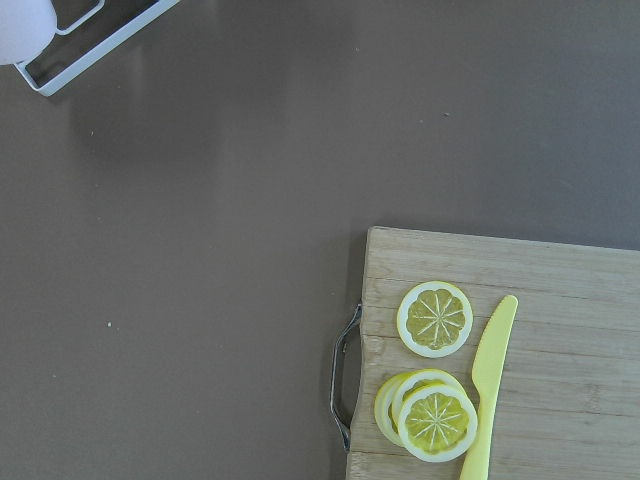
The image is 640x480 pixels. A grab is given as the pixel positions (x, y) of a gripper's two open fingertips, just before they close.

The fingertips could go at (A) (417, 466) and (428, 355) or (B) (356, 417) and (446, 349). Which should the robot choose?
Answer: A

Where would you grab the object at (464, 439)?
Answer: [[377, 449], [469, 373]]

